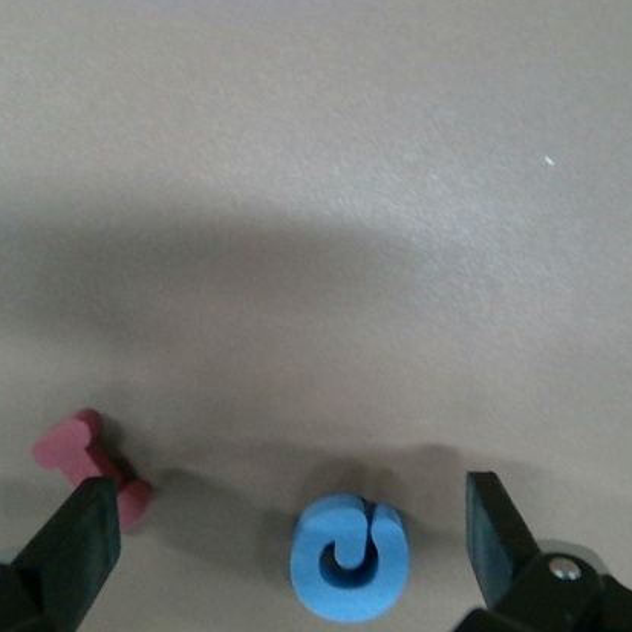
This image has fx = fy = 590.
Taken left-right from the claw, the blue curled letter is located 16 mm to the right.
The blue curled letter is at a depth of 152 mm.
